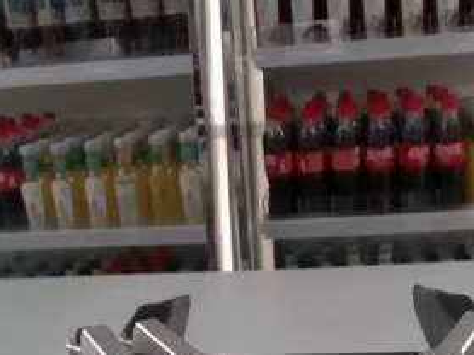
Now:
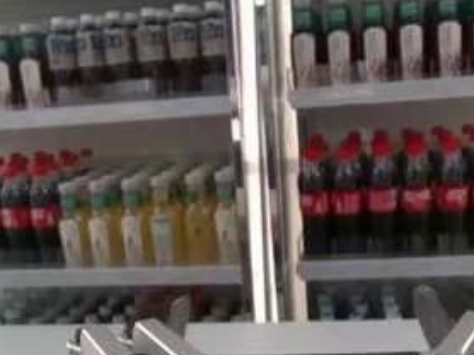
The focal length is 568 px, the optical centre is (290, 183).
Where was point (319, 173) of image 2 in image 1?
[283, 133]
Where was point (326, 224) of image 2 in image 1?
[291, 183]
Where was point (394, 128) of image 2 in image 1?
[359, 89]
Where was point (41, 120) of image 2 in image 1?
[0, 81]
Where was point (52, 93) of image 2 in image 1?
[10, 52]
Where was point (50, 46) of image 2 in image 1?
[6, 5]
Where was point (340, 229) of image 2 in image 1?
[304, 188]
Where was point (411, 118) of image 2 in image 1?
[375, 78]
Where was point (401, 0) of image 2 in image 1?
out of view
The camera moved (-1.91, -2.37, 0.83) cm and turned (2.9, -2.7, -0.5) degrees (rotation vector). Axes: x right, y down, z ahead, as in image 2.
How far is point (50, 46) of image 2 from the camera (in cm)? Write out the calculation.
In image 1: (6, 5)
Lens distortion: small
Corrected for the turn = (6, 5) rotated by (-2.9, 2.7, 0.5) degrees = (44, 37)
Disparity in y = 37 - 46 = -9 px, too small to triangulate
Depth ≈ 126.5 cm
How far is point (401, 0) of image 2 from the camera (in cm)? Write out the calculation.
In image 1: out of view, so can't triangulate
Depth ≈ 116.8 cm
